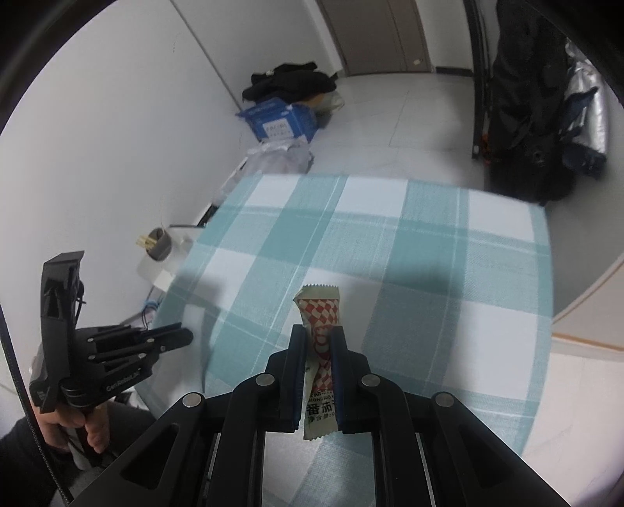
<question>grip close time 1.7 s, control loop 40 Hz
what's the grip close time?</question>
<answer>1.7 s</answer>
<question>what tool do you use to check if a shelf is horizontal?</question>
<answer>a spirit level</answer>
<question>I'm checking: the spot at 275,255 further than 59cm from the camera? True or false?</question>
<answer>false</answer>
<question>Estimate how far from the lens the spot at 369,148 is.</question>
<answer>roughly 98.4cm</answer>
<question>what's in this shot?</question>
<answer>A black gripper closing around a red and cream snack packet over a checked cloth on a table, with another handheld gripper at the left and a doorway area behind.</answer>
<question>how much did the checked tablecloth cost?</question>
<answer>can't tell from a photo</answer>
